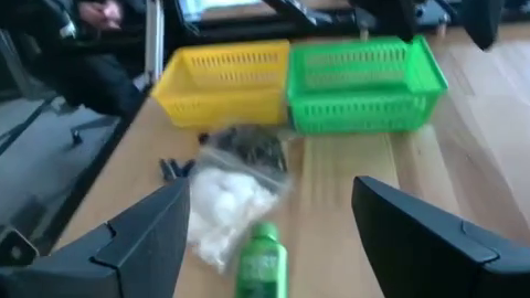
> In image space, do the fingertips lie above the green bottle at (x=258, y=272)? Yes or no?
Yes.
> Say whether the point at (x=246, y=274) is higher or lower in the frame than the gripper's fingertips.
Lower.
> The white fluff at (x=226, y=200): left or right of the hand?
left
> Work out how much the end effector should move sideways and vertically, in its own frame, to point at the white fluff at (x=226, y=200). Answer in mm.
left by 25, down by 111
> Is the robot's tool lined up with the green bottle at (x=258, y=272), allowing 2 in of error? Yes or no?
No.
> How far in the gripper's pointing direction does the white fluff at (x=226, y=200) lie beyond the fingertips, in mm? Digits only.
169
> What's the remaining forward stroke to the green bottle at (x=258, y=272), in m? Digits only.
0.105
